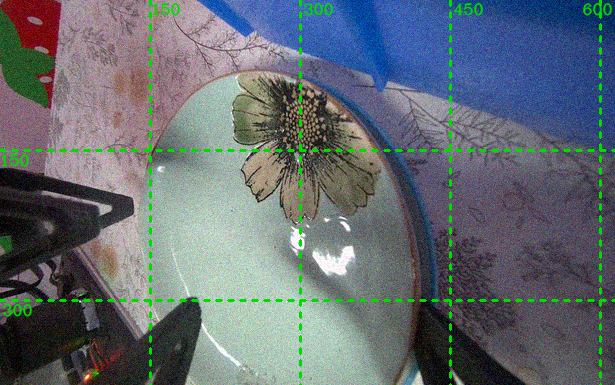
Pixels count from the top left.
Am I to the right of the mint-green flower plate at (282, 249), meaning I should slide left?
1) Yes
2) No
1
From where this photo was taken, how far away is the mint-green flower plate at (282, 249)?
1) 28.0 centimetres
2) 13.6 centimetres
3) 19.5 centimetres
2
